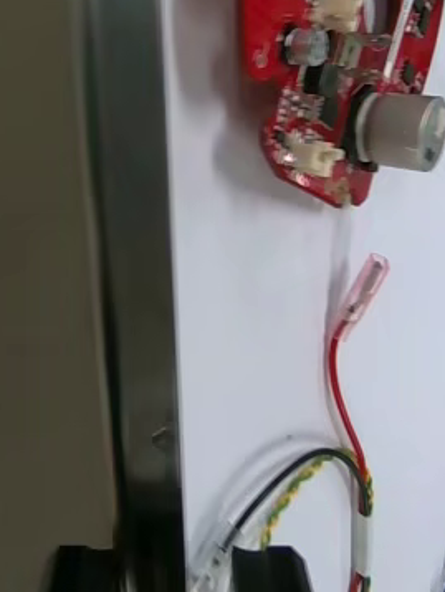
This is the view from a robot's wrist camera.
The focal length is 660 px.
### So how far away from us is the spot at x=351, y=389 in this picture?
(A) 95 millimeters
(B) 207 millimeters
(B)

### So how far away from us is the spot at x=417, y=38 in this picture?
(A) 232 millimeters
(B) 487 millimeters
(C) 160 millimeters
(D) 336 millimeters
(C)

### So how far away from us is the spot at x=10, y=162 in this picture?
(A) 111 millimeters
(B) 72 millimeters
(A)

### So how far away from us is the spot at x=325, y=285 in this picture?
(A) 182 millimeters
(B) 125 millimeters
(A)

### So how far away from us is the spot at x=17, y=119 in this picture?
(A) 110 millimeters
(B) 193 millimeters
(A)

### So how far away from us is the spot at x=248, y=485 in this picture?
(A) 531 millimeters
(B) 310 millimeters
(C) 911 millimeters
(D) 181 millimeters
(D)

